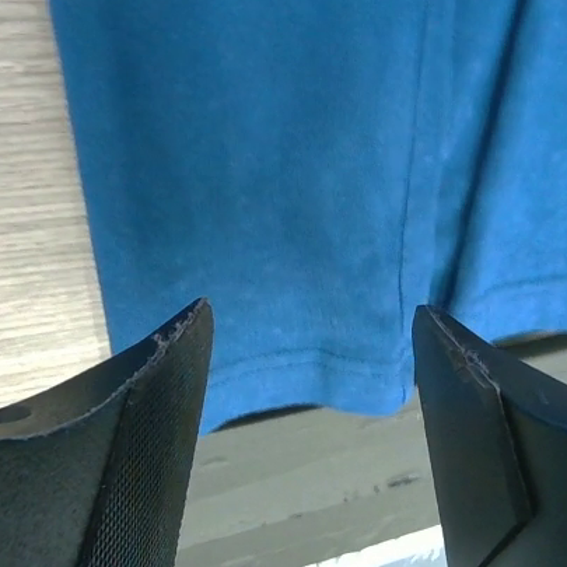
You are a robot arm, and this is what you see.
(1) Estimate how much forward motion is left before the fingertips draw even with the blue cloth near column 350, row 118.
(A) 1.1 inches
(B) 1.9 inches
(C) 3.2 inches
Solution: B
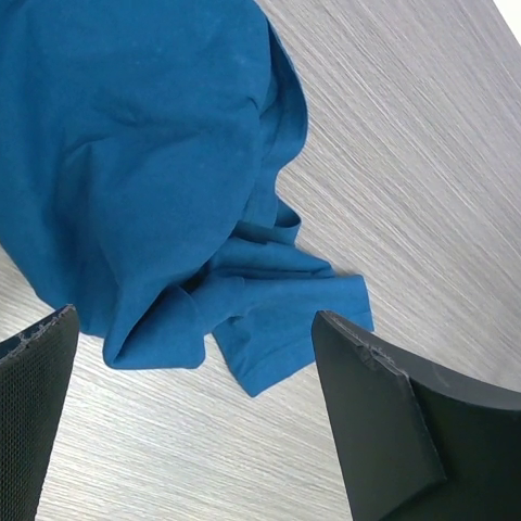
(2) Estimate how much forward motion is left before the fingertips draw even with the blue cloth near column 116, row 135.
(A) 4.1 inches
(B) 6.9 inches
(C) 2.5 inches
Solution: B
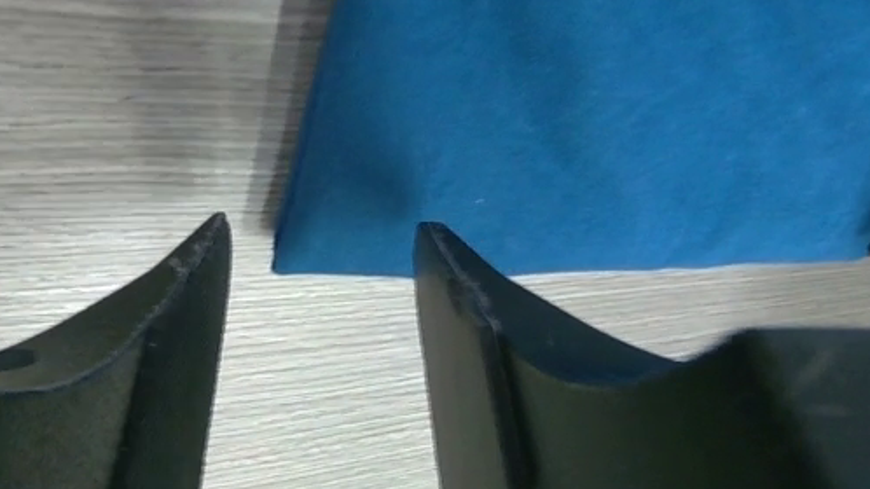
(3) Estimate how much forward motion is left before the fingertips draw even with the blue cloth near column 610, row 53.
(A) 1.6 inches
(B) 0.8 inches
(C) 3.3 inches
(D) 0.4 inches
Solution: A
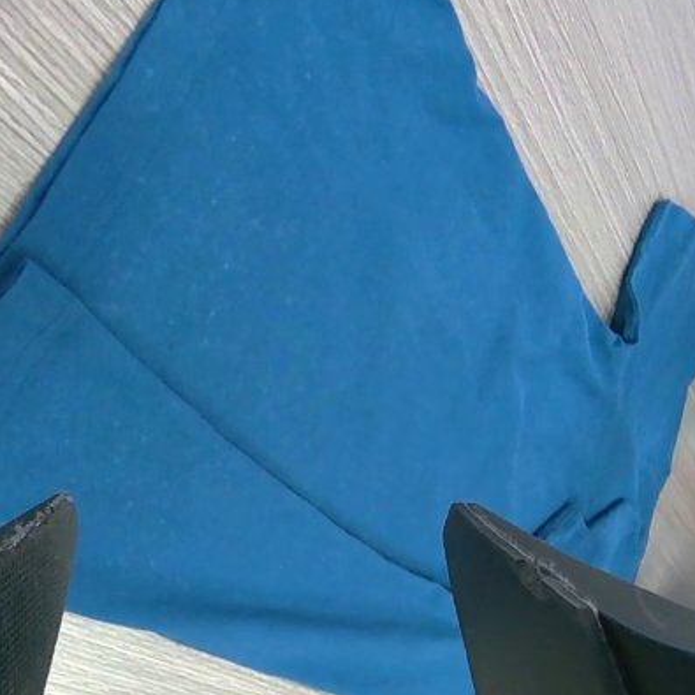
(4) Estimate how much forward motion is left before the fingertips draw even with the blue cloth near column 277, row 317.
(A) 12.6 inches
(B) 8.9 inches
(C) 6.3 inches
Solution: C
